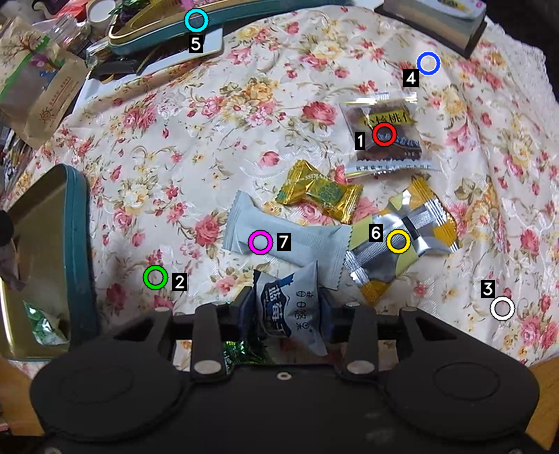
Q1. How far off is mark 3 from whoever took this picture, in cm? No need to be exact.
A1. 14

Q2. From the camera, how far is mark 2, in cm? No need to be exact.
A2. 18

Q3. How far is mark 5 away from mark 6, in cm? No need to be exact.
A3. 28

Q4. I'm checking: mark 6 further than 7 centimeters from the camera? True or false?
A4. True

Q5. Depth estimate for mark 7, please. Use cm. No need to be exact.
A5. 17

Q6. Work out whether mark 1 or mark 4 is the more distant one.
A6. mark 4

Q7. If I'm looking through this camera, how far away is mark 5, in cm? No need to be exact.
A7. 20

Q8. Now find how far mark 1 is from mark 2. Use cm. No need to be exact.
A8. 20

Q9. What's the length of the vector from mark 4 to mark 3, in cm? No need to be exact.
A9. 23

